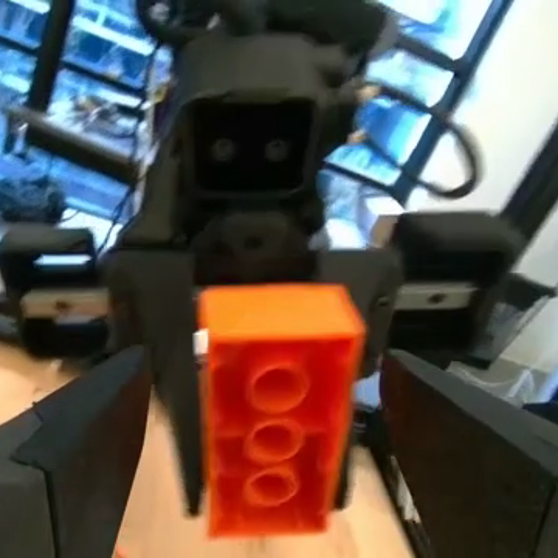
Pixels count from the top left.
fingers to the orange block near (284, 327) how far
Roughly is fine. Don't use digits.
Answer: one centimetre
